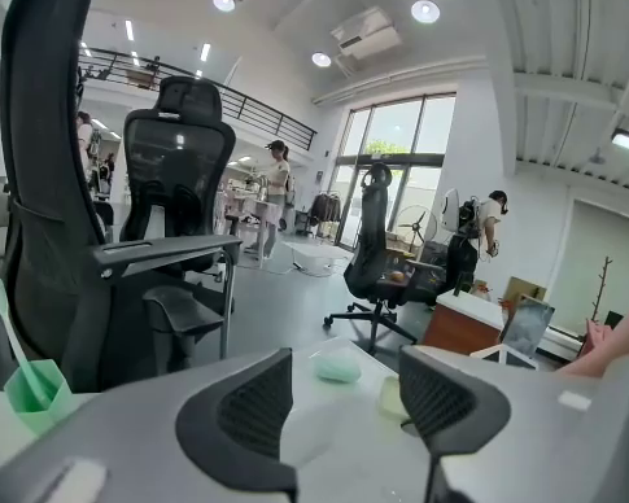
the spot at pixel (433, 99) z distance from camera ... 359 centimetres
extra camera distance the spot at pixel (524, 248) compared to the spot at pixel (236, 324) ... 87 centimetres
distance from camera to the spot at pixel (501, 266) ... 234 centimetres
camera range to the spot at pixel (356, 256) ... 127 centimetres
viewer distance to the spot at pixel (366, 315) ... 135 centimetres
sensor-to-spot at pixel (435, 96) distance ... 352 centimetres
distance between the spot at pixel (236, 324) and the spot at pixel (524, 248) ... 394 centimetres
